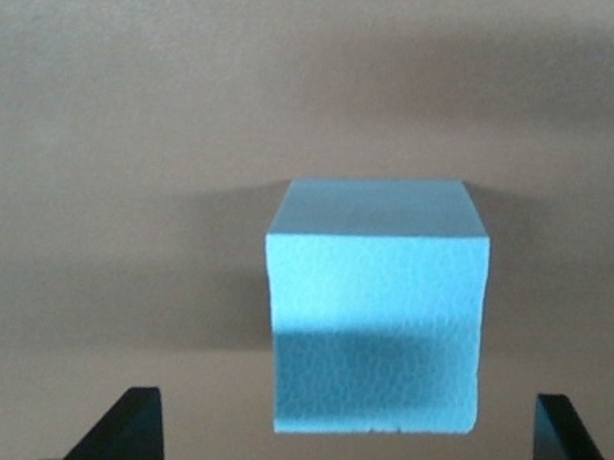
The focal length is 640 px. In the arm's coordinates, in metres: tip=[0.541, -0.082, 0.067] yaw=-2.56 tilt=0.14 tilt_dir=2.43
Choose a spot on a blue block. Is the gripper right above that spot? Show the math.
Blue block: at (378, 265)
Going straight down, the gripper lands at: (349, 419)
Error right in the picture ≈ 0.009 m
Error up in the picture ≈ 0.043 m
Picture right, in the arm's axes = (cos(yaw), sin(yaw)) = (cos(-2.56), sin(-2.56)) = (-0.836, -0.549)
Picture up, in the arm's axes = (-sin(yaw), cos(yaw)) = (0.549, -0.836)
Move = error right · picture right + error up · picture up = 0.009 · (-0.836, -0.549) + 0.043 · (0.549, -0.836) = (0.016, -0.041) m
New position = tip + move = (0.541, -0.082) + (0.016, -0.041) = (0.557, -0.123) m
Length of the move = √(0.016² + (-0.041)²) = 0.044 m
Lined up (within 0.02 m)? 0.044 ≥ 0.02, so no
